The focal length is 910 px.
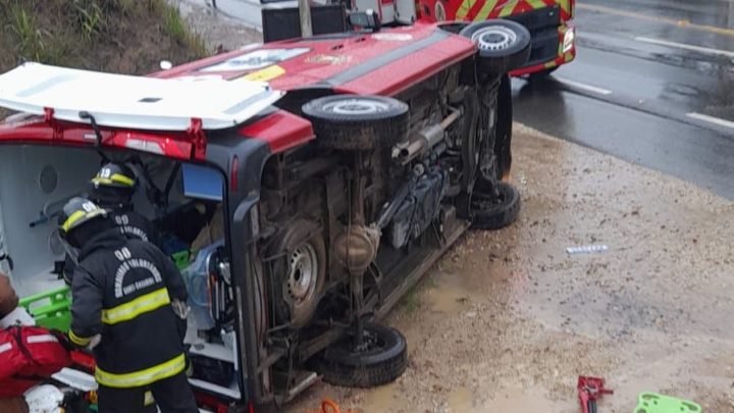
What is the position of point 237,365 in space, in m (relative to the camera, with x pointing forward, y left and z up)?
(4.38, 0.63, -0.77)

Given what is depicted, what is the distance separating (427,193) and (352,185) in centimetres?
111

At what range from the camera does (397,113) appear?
490cm

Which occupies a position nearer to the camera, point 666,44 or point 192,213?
point 192,213

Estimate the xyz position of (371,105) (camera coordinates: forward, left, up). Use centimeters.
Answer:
(502, -3, 56)

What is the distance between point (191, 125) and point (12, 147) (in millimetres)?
1384

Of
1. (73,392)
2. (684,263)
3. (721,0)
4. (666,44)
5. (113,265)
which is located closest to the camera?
(113,265)

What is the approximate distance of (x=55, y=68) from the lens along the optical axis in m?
5.11

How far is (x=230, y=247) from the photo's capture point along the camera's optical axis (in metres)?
4.16

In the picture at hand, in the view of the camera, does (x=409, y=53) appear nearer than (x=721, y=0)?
Yes

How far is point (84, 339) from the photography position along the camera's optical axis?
3.84 m

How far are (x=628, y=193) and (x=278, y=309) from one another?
15.7 feet

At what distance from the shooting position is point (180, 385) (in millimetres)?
4207

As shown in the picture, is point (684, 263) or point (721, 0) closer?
point (684, 263)

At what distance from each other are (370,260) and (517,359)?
115 centimetres

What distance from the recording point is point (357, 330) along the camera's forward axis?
17.4 ft

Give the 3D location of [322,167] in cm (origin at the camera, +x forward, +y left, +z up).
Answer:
(486, 24, 21)

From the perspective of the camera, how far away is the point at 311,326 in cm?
524

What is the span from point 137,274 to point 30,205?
4.76 feet

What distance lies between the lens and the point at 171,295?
4219 mm

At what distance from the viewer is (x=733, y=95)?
39.2 ft

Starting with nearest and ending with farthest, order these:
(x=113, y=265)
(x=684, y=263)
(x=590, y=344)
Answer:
(x=113, y=265), (x=590, y=344), (x=684, y=263)

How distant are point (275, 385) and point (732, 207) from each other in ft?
16.1
